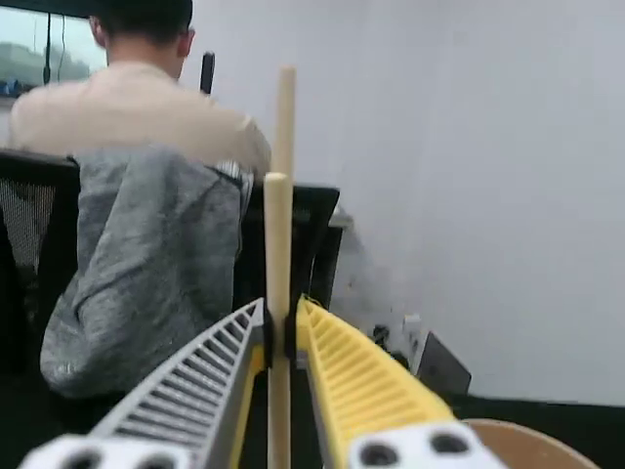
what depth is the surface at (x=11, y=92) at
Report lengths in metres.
1.97
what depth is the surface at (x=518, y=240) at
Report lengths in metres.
1.15
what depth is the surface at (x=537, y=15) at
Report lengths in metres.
1.15
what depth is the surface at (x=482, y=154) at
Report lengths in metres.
1.32
